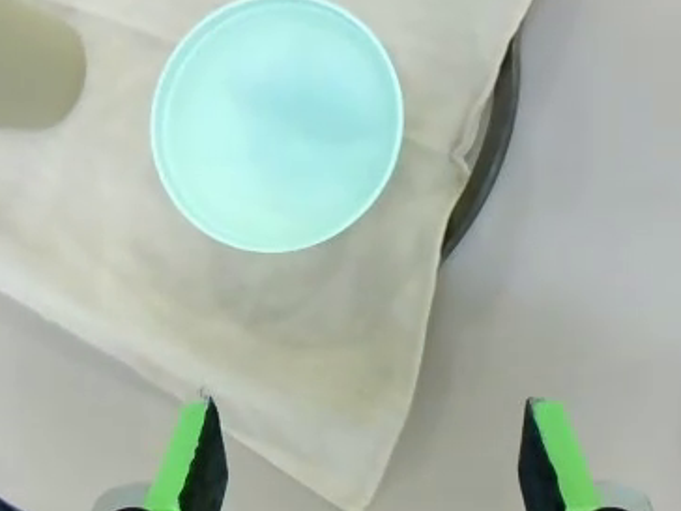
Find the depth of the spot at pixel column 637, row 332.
Approximately 31.6 cm.
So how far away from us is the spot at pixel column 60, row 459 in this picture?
Approximately 38.5 cm.
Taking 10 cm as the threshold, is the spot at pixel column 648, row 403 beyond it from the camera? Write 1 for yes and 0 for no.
1
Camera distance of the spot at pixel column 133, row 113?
Approximately 35.4 cm.
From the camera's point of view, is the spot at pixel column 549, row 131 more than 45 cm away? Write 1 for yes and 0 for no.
0
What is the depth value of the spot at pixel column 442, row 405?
Approximately 33.8 cm.
